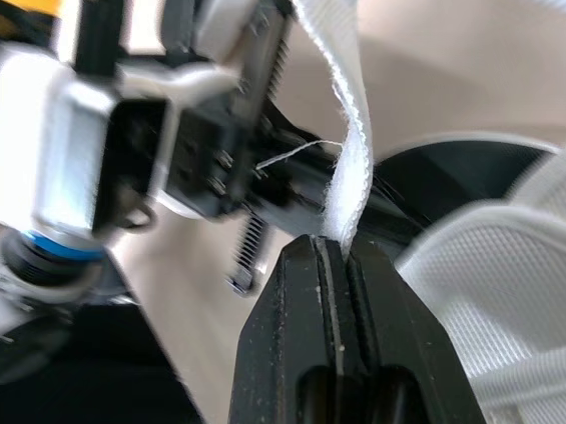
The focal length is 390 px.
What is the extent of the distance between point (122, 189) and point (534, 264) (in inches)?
4.54

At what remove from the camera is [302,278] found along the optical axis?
0.07m

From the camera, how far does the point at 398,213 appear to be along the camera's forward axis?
12.1cm

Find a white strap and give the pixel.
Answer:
(348, 157)

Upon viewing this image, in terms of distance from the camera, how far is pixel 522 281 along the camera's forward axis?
92mm

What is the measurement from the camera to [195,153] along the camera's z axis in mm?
140

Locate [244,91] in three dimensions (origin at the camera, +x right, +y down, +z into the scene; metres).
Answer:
(-0.014, -0.043, 0.140)

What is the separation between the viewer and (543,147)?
0.11 metres

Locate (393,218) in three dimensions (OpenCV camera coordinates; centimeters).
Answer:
(3.4, 0.2, 12.1)

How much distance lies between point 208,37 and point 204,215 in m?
0.13

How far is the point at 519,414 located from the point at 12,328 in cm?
27.2

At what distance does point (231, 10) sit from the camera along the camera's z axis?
0.736ft

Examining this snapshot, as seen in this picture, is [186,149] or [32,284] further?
[32,284]

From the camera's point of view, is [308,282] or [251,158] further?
[251,158]

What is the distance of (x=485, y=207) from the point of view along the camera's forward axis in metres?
0.10

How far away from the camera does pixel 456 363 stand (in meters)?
0.06

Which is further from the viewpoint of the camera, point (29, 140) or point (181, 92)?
point (181, 92)

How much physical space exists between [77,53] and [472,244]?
114 mm
